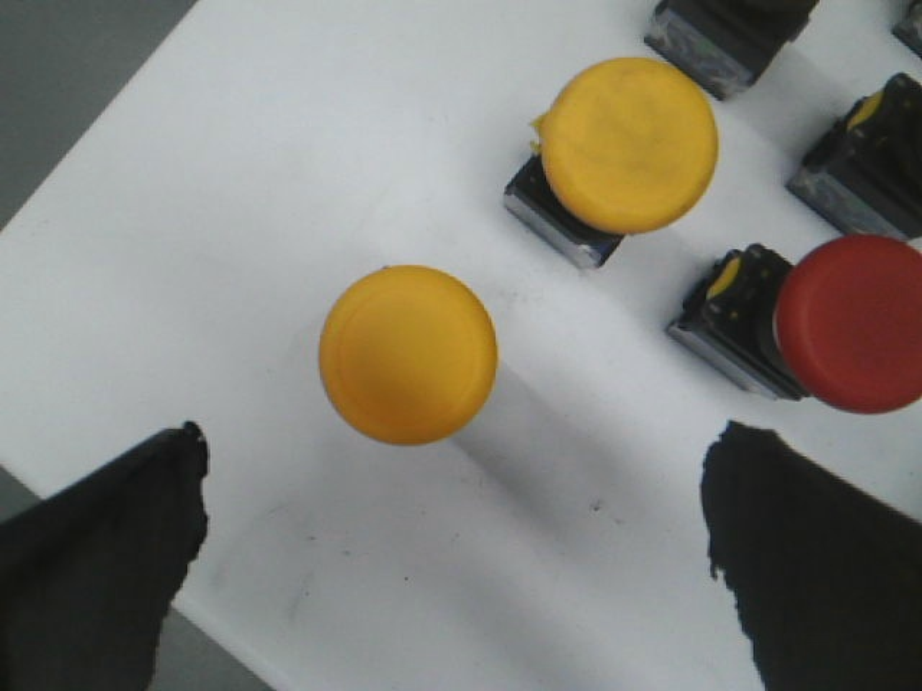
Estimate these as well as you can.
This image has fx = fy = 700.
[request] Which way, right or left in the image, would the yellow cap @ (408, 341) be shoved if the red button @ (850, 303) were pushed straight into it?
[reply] left
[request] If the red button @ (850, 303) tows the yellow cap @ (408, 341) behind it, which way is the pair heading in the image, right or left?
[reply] right
